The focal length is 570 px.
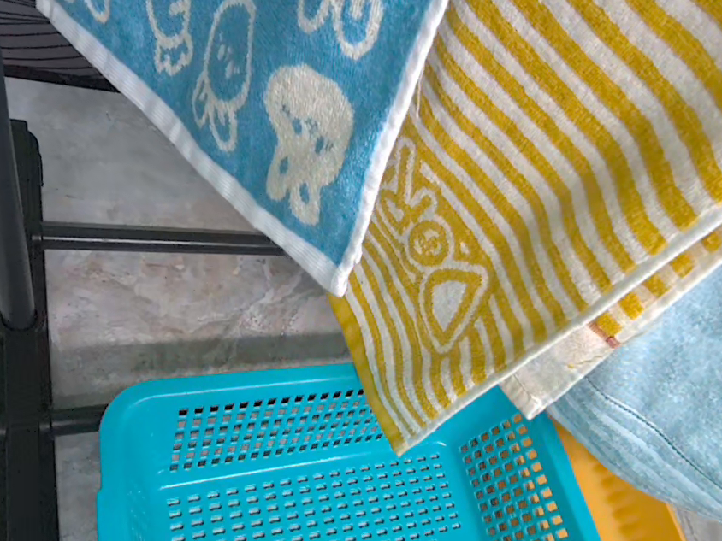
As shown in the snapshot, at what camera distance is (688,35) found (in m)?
0.197

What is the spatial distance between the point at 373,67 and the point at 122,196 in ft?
1.358

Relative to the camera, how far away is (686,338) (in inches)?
10.95

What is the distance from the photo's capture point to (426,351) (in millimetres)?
323

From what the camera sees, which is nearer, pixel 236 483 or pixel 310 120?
pixel 310 120

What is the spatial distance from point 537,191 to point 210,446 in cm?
29.3

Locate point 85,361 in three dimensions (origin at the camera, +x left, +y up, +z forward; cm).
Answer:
(22.3, -7.1, 46.2)

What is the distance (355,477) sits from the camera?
48.8 cm

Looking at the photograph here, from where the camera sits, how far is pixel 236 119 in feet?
0.911

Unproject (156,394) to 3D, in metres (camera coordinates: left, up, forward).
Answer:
(0.130, -0.075, 0.360)

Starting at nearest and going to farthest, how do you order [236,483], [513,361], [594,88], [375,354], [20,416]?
[594,88]
[513,361]
[375,354]
[20,416]
[236,483]

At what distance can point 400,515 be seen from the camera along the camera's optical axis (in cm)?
48.6

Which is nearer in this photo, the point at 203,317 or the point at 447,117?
the point at 447,117

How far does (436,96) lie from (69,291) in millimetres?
365

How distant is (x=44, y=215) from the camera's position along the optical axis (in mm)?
515

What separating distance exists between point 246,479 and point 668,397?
0.313 meters

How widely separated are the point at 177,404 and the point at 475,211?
0.226m

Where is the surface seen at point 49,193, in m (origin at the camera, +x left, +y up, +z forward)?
(0.282, 0.063, 0.529)

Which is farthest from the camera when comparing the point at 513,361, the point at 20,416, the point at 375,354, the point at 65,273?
the point at 65,273

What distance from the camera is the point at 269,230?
0.951ft

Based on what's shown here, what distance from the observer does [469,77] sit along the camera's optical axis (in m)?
0.258

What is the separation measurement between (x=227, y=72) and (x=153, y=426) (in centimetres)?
22.1

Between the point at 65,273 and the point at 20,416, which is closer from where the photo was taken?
the point at 20,416
